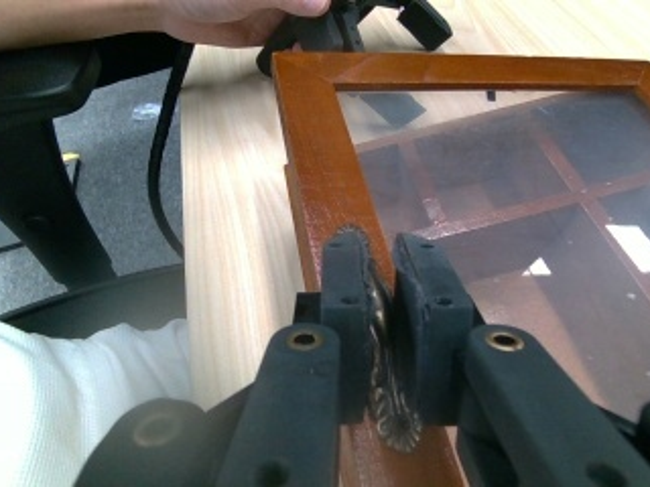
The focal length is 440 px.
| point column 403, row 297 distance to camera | 0.09 metres |
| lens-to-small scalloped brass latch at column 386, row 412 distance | 0.09 metres |
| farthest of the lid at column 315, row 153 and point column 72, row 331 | point column 72, row 331 |
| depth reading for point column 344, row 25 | 0.28 metres |
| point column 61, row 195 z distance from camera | 0.40 metres |
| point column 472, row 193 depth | 0.19 metres |
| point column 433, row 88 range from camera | 0.22 metres |
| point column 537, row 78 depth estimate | 0.23 metres |
